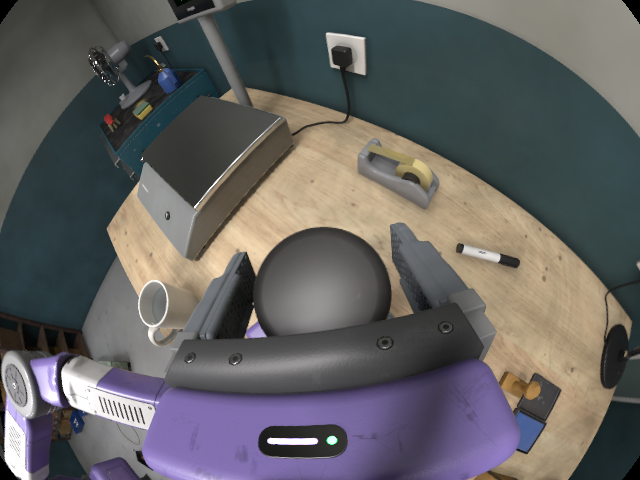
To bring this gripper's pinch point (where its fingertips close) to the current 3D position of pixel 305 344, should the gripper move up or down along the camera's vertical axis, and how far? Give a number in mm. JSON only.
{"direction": "down", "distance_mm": 19}

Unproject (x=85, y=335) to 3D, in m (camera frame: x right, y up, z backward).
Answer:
(-2.426, -0.988, -1.373)

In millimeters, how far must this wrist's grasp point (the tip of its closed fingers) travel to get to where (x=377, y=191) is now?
302

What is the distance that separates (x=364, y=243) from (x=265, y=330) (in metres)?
0.063

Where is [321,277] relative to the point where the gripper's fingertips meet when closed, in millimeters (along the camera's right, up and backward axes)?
(0, -6, 48)

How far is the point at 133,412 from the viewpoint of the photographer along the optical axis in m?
0.142

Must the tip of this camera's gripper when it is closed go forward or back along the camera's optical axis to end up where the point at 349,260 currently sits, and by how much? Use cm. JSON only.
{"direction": "back", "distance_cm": 4.7}

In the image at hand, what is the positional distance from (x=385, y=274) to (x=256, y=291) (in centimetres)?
6.2

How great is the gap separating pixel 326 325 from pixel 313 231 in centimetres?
4.6

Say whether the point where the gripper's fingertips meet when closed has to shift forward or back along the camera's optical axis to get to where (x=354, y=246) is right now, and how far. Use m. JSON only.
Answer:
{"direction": "back", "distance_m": 0.044}

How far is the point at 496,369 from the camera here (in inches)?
10.61

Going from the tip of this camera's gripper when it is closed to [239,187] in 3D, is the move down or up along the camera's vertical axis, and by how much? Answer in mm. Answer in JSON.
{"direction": "up", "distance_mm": 110}

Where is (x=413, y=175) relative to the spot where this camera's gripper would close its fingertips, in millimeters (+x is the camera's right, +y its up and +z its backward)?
(155, 118, -203)

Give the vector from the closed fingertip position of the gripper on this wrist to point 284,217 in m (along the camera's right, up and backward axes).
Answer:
(-0.066, 0.052, -0.272)

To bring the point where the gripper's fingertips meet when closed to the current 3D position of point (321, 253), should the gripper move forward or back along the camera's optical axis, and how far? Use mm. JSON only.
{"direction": "back", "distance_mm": 43}

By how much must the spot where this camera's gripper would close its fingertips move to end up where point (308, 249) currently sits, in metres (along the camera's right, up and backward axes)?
(-0.006, 0.006, 0.042)

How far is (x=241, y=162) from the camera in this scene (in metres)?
0.384

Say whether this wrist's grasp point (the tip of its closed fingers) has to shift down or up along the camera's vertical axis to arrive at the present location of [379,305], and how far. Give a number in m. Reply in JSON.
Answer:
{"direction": "down", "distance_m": 0.018}

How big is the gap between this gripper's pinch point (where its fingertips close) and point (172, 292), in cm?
29.8

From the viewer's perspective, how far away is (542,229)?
0.334m
